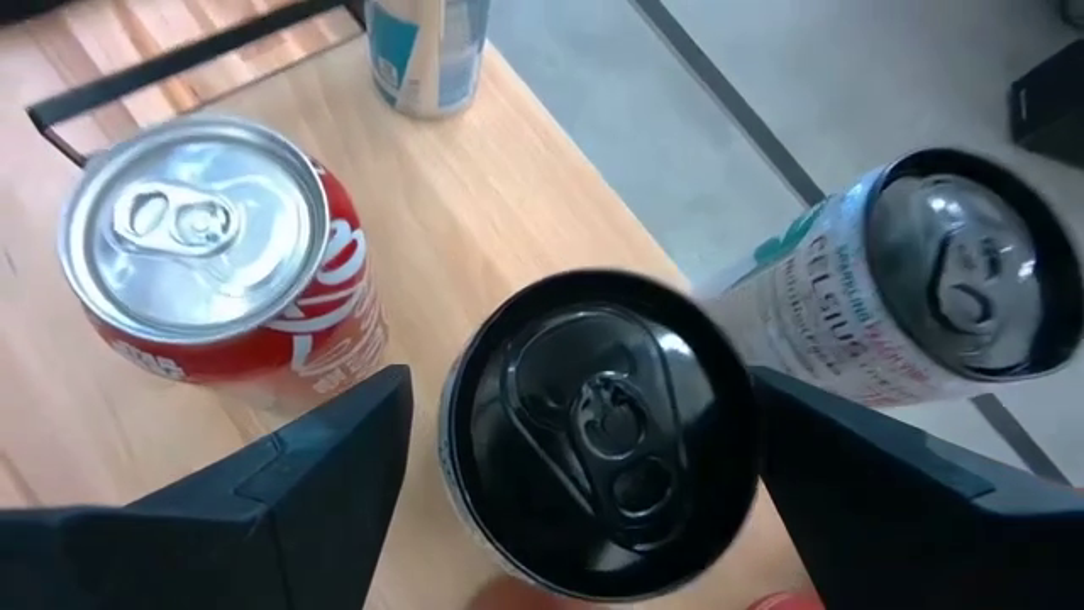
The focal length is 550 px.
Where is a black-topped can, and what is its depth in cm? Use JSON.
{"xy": [600, 409], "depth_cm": 9.2}
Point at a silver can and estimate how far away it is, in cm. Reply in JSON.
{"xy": [905, 304], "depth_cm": 11.0}
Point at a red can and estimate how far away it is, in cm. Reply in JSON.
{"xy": [215, 253], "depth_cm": 12.0}
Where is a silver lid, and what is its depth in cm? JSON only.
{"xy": [193, 226], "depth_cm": 12.0}
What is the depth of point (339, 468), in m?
0.074
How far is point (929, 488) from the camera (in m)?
0.063
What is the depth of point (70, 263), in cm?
11.4
